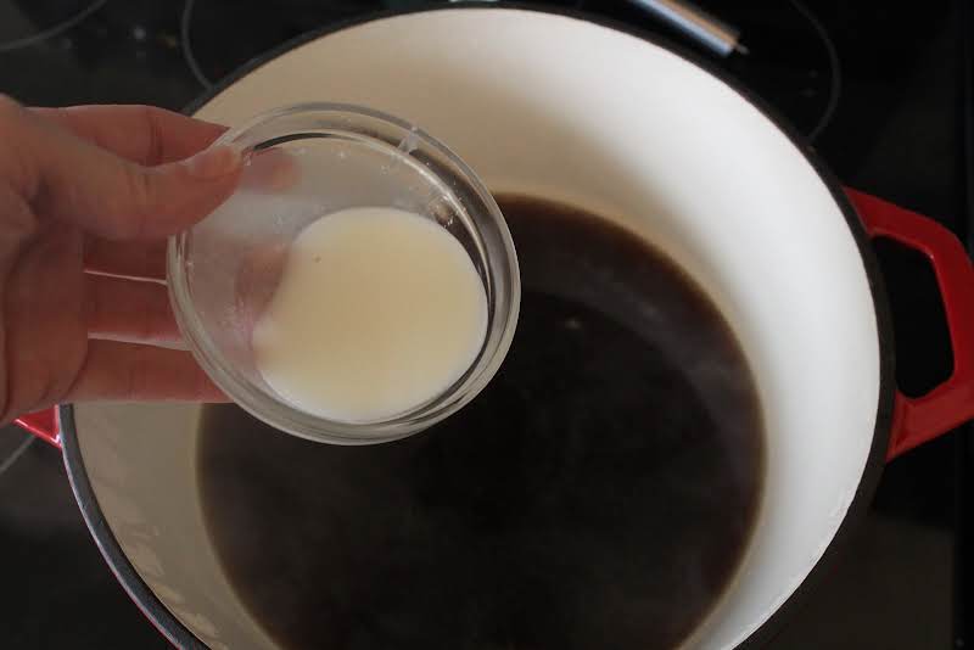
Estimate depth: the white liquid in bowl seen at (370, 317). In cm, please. It's roughly 34.4 cm from the lens.
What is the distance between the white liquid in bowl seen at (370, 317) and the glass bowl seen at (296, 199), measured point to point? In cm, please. Around 4.8 cm, point to point.
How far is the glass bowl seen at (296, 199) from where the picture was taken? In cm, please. Estimated at 37.2 cm.
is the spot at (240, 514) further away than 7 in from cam Yes.
